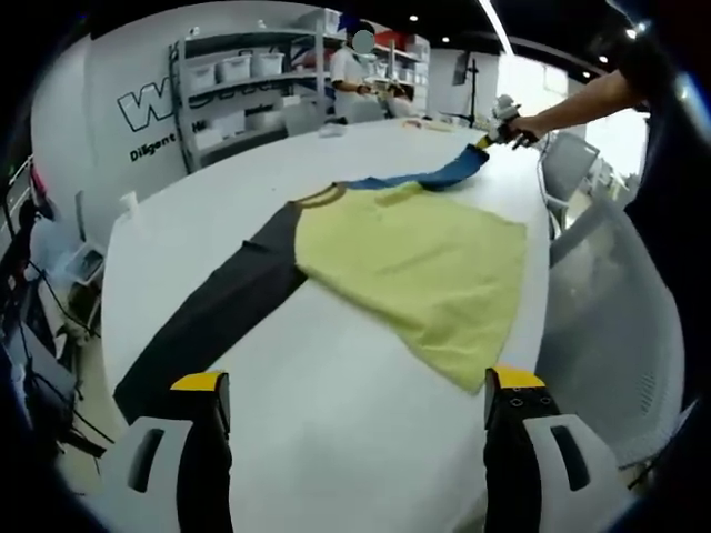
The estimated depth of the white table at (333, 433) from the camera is 159 mm.
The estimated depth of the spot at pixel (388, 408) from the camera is 177 mm.
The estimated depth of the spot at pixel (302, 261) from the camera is 306 mm.
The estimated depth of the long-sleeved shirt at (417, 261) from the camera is 315 mm.
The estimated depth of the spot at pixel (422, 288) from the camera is 277 mm.
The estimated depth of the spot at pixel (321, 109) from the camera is 2195 mm.
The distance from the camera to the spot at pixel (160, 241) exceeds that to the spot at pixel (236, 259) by 58 mm.
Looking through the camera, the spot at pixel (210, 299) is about 264 mm away.
